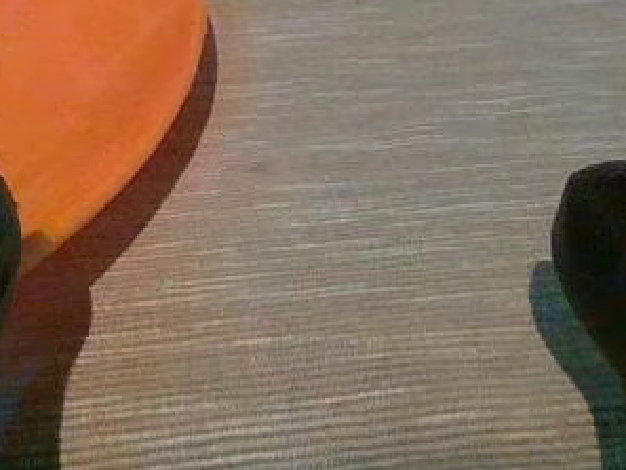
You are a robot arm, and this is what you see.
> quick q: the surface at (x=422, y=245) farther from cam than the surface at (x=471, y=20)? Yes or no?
No.
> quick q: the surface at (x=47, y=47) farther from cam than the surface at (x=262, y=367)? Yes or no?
Yes.
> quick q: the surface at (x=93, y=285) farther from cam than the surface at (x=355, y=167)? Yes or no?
No.
